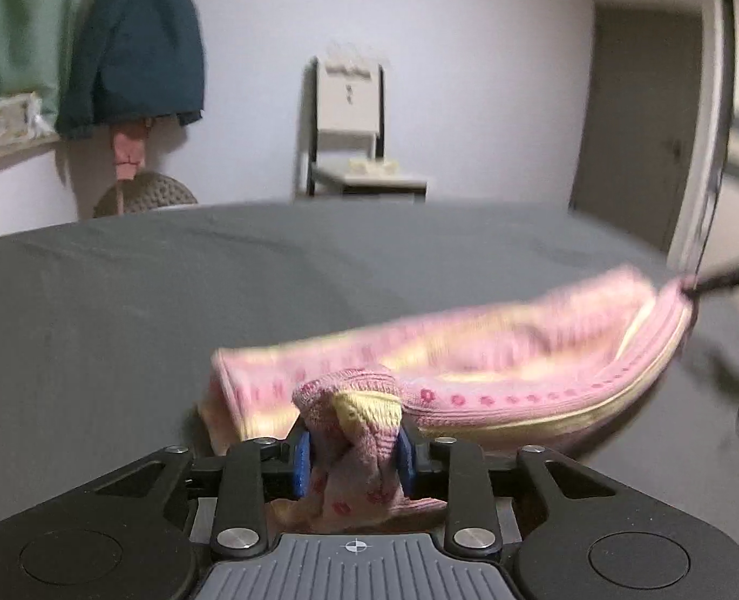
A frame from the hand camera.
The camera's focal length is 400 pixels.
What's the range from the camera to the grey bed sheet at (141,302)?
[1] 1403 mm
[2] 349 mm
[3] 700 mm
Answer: [2]
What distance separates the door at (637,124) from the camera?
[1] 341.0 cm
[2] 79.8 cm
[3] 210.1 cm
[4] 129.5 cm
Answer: [3]
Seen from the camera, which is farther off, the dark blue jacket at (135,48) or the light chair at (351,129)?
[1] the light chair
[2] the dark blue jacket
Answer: [1]
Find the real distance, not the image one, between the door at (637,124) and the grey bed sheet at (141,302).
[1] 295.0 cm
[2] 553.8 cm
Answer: [1]
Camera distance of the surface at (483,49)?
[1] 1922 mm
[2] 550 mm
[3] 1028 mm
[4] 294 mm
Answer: [1]
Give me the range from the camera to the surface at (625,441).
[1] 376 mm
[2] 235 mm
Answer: [2]
